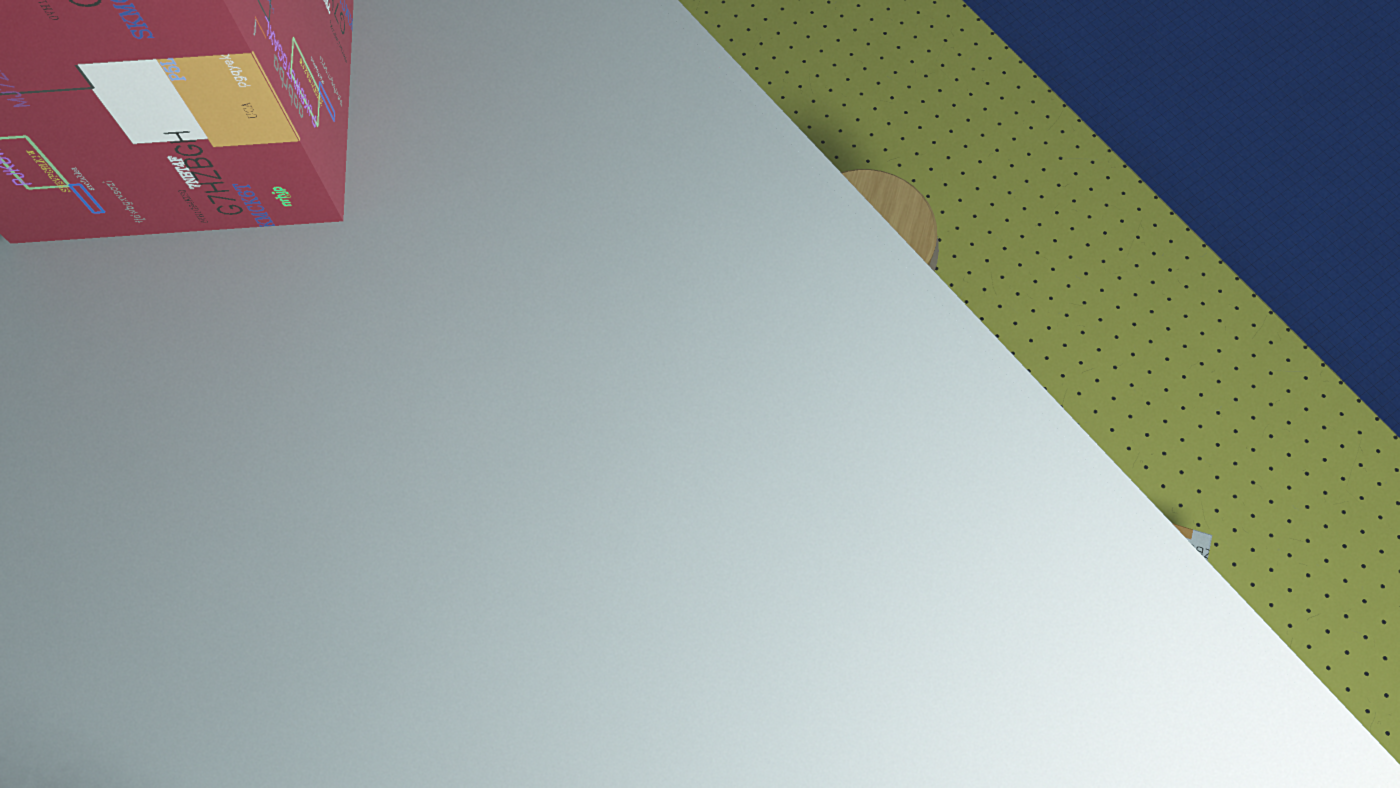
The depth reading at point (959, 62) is 96 cm.
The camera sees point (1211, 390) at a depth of 86 cm.
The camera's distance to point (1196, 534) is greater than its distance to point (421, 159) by 45 cm.
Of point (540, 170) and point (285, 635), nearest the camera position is point (285, 635).
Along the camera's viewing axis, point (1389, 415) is 149 cm out.
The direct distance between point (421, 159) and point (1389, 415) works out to 146 cm.
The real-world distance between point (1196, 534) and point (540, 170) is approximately 56 cm.
